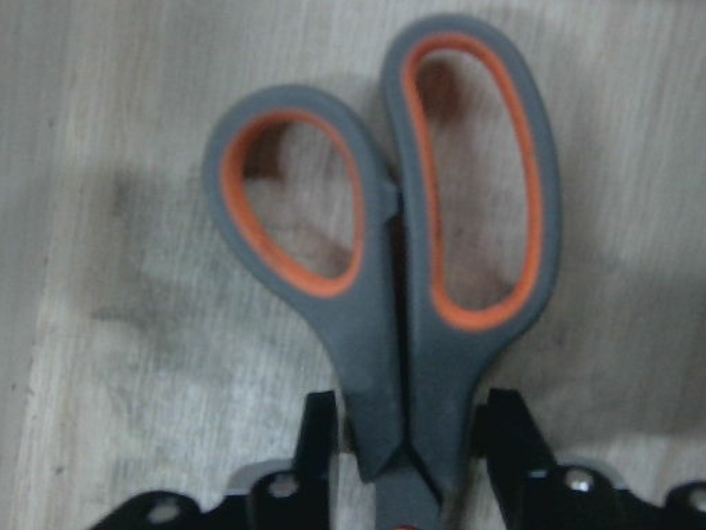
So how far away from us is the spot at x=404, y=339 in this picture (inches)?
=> 5.8 inches
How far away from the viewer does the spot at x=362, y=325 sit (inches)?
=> 5.5 inches
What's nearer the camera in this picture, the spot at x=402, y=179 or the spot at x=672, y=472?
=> The spot at x=402, y=179
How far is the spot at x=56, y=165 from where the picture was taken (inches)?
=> 6.1 inches
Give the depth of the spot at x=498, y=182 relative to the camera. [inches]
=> 5.9 inches
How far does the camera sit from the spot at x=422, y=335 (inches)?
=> 5.5 inches
